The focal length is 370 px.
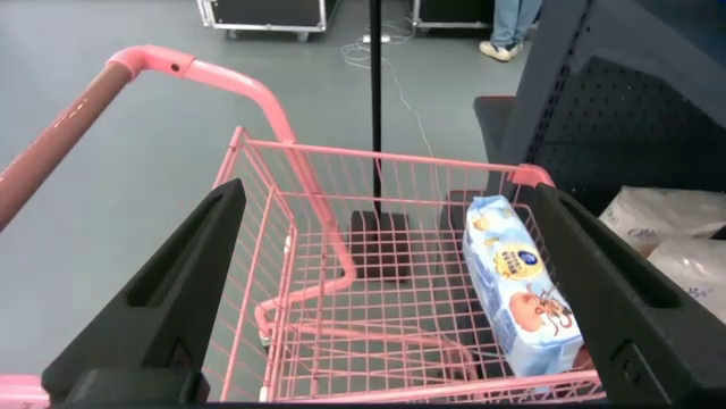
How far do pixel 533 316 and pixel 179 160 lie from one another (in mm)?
1499

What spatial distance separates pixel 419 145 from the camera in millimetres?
1590

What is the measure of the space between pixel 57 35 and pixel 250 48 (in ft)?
3.823

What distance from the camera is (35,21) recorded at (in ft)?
7.731

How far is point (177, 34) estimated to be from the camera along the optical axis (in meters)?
2.277

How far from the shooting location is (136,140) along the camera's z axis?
5.276ft

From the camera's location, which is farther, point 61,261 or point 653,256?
point 61,261

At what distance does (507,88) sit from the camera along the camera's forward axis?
1856 mm

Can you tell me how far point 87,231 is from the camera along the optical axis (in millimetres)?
1307

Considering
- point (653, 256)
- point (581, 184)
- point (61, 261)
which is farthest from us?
point (61, 261)

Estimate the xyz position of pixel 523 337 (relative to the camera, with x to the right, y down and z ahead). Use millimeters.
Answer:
(172, 129, 400)

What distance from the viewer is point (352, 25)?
2.391 m

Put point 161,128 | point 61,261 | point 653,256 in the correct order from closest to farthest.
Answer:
point 653,256 < point 61,261 < point 161,128

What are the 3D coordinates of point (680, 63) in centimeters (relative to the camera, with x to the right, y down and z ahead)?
(30.9, -14.8, 36.4)

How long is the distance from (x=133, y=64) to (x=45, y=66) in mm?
2197

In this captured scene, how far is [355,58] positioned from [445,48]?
500mm

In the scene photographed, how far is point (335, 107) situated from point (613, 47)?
1463 mm

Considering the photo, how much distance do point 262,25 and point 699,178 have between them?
6.794 feet

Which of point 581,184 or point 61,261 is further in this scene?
point 61,261

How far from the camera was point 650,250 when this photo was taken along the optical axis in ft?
1.885

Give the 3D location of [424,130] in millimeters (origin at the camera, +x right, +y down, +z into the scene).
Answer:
(280, -373, 1652)

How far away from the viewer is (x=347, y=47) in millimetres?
2204

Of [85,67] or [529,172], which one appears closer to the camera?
[529,172]
